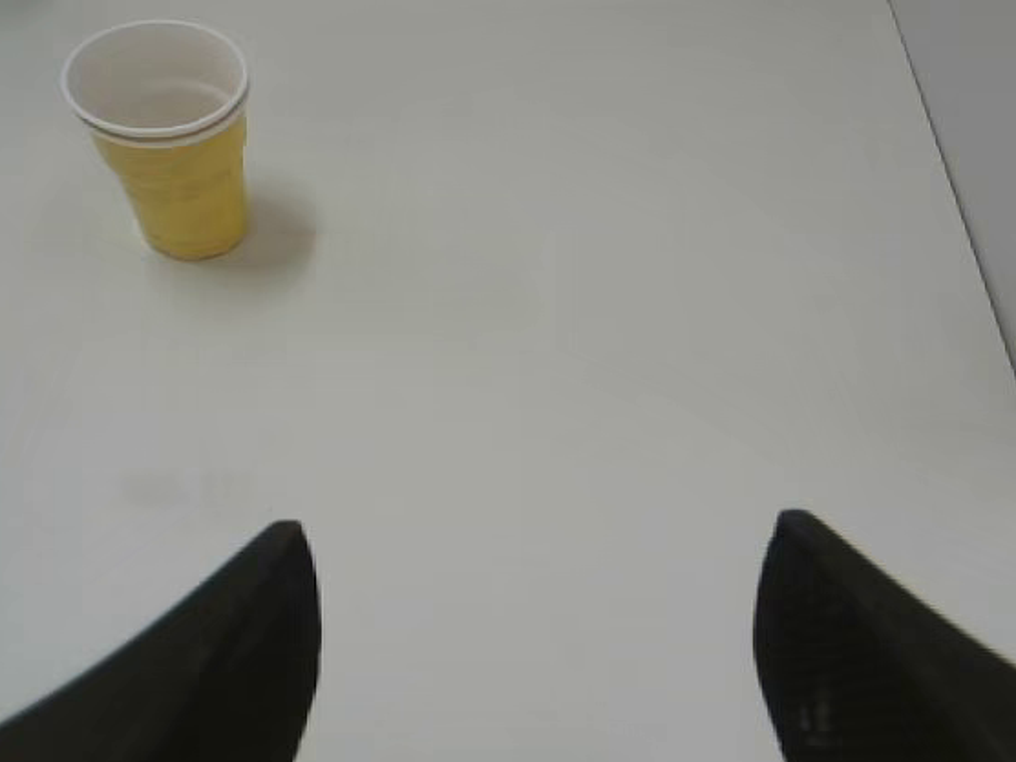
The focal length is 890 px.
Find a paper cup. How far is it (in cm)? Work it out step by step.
Position in the image: (159, 137)
Endpoints: (113, 171), (248, 95)
Apparent span = sqrt((248 - 113)**2 + (171 - 95)**2) = 155 px
Physical span ~ 6.2 cm
Distance = focal length * physical span / apparent span = 890 * 6.2 / 155 = 35.6 cm
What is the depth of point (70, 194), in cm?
43.9
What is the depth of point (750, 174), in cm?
50.9
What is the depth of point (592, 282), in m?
0.46
